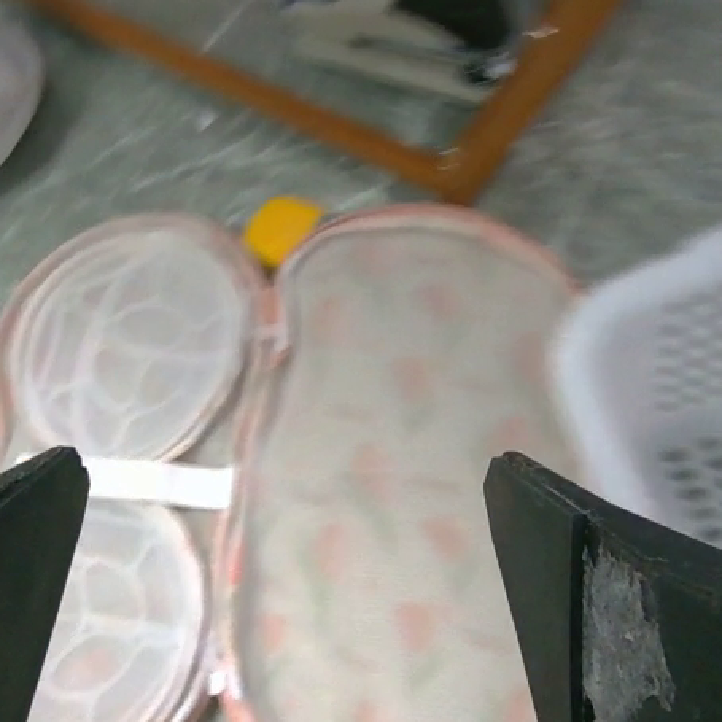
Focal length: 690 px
Question: Ignore everything else; how wide is the small yellow block? Roughly is fine.
Answer: 4 cm.

